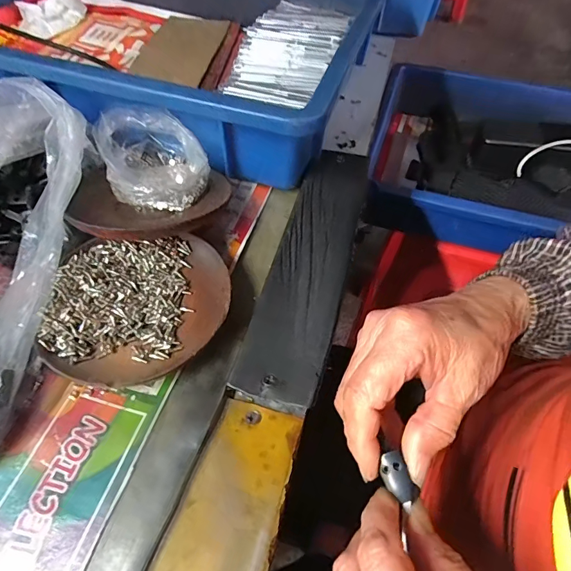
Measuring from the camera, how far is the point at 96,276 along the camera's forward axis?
0.252 m

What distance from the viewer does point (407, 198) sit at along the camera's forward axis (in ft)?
1.427

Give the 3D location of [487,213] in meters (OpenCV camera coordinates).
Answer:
(0.210, -0.075, 0.418)

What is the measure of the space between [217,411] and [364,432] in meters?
0.081

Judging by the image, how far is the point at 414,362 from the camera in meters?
0.191

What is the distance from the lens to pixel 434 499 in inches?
10.51

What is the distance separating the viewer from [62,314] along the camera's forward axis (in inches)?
9.18

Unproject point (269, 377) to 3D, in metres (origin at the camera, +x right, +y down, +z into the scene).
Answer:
(-0.009, 0.052, 0.228)

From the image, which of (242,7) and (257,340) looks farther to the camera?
(242,7)

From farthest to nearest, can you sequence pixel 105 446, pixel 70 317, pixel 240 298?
pixel 240 298 → pixel 70 317 → pixel 105 446

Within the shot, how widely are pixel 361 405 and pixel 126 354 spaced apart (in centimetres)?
13.3

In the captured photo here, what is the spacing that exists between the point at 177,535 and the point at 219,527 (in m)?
0.020

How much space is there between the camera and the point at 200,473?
0.670 feet

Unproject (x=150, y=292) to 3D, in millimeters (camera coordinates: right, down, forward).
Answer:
(-86, 4, 254)

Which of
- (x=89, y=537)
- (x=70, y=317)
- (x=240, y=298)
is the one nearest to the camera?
(x=89, y=537)

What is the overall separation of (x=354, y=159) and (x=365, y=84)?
144 millimetres

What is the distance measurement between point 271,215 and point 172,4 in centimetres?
40.3

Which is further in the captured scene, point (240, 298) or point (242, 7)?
point (242, 7)

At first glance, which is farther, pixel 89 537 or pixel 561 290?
pixel 561 290

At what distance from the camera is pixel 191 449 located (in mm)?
208

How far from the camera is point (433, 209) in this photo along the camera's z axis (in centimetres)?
43.5

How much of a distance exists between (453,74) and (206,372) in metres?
0.578

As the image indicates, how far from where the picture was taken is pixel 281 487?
20.3 centimetres
